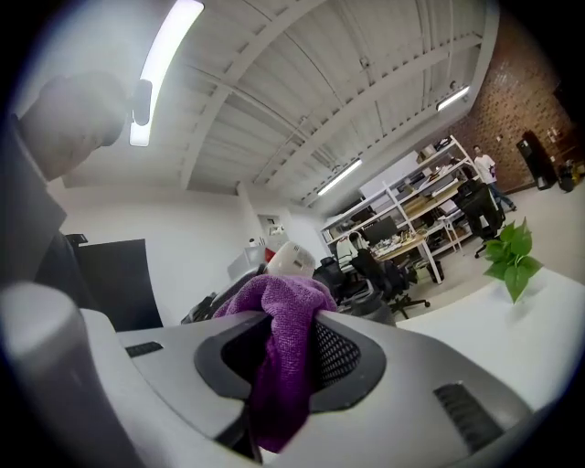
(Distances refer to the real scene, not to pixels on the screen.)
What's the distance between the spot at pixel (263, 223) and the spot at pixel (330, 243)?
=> My estimate is 74.9 in.
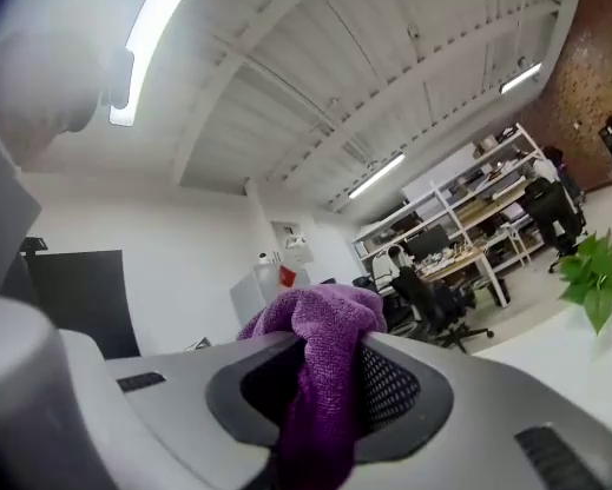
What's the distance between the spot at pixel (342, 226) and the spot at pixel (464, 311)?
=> My estimate is 115.9 in.
